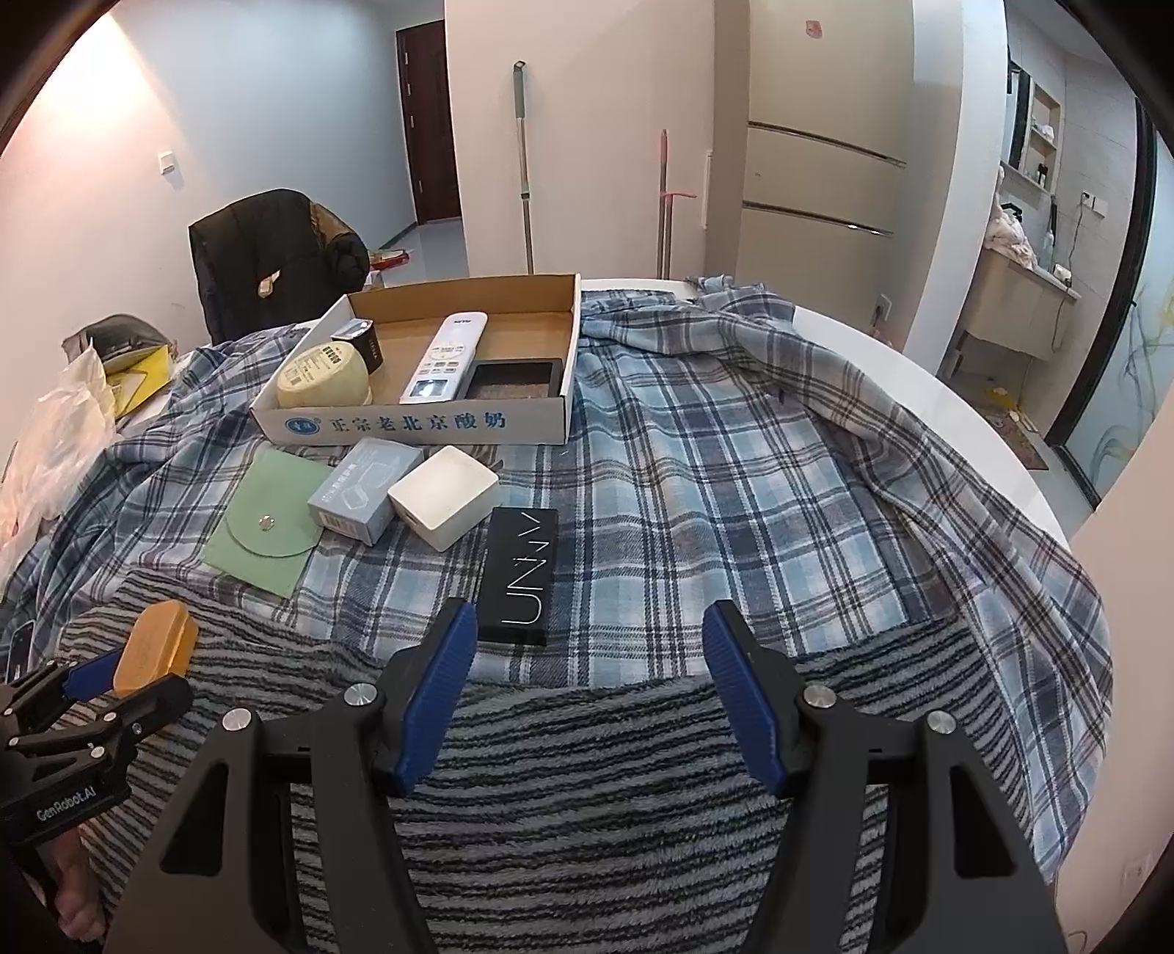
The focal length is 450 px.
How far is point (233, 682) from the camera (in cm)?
13.7
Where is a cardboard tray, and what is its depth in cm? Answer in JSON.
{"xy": [412, 430], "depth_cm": 27.7}
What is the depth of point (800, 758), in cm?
6.1
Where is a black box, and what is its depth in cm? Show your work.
Position in the image: (523, 577)
Edge pixels: (483, 572), (554, 579)
Apparent size = √((554 - 483)² + (579 - 572)²) = 71 px
Physical size ≈ 3.3 cm
Distance = focal length × physical size / apparent size = 450 × 3.3 / 71 = 20.9 cm
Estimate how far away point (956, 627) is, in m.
0.15
